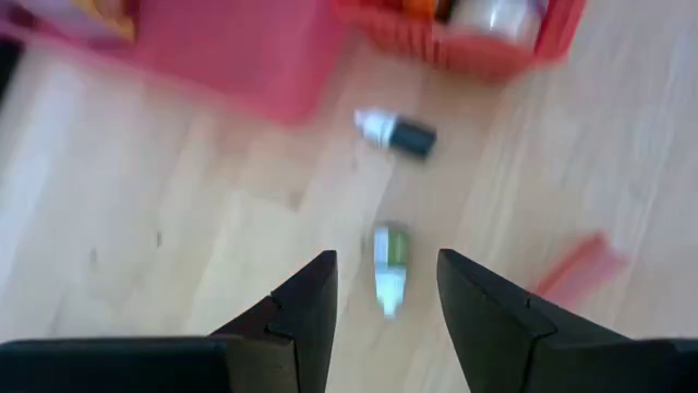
Operator: Viewed upside down, would the dark white-capped bottle at (398, 134) look lower in the photo than the small green-and-white bottle at (389, 242)?
(A) yes (B) no
Robot: A
Operator: Viewing this photo on a small screen that starts at the top and scrolls down, which of the small green-and-white bottle at (389, 242) or the dark white-capped bottle at (398, 134) comes into view last?
(A) the dark white-capped bottle (B) the small green-and-white bottle
Robot: B
